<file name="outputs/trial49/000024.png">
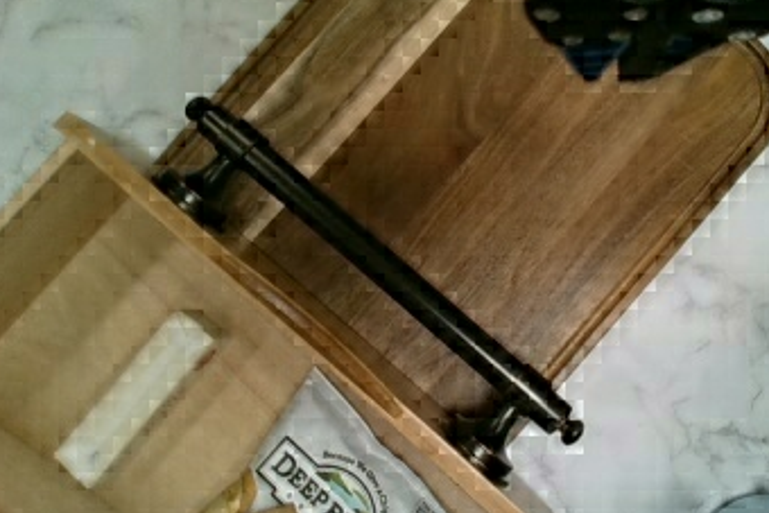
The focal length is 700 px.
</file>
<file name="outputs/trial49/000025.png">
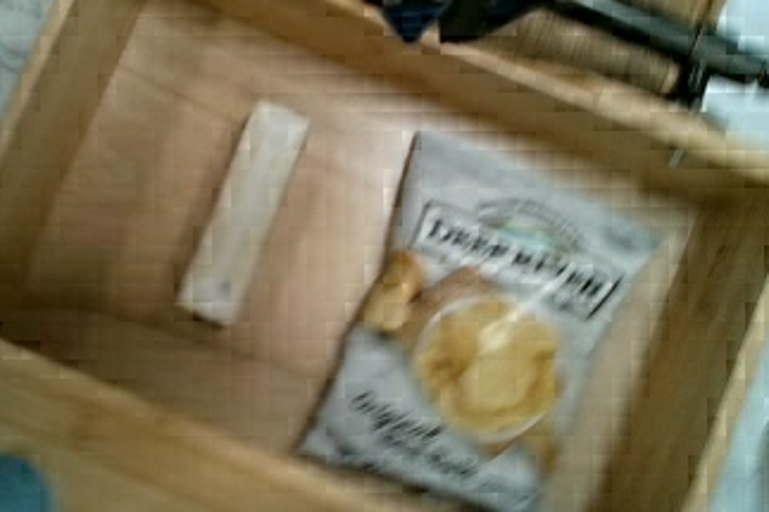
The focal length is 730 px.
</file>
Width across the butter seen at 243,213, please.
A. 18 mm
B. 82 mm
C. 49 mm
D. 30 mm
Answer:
D. 30 mm
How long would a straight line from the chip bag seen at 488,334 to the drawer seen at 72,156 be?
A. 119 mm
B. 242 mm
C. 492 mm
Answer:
B. 242 mm
